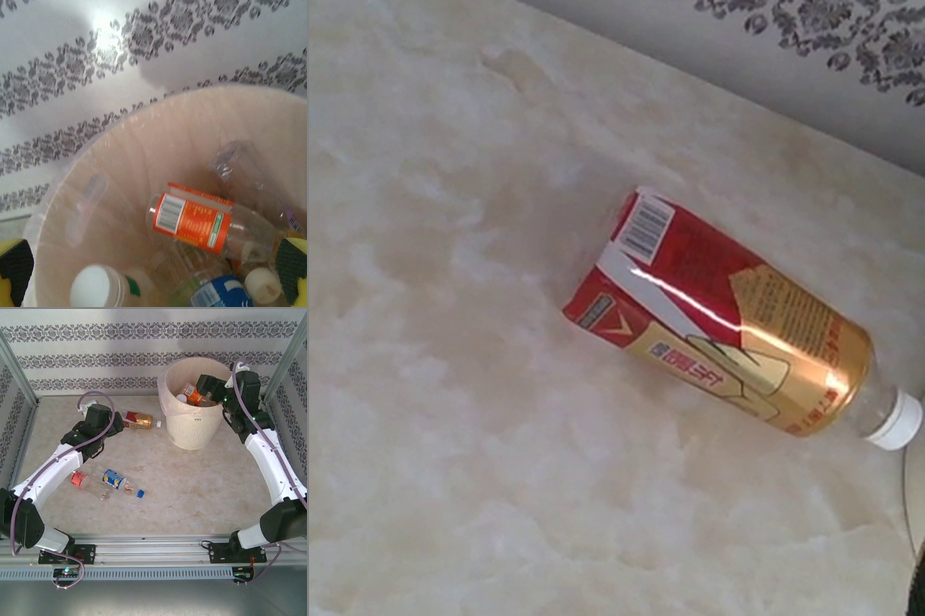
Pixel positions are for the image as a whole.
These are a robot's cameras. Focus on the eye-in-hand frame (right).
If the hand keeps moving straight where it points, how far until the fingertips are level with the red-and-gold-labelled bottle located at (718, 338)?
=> about 21.4 cm
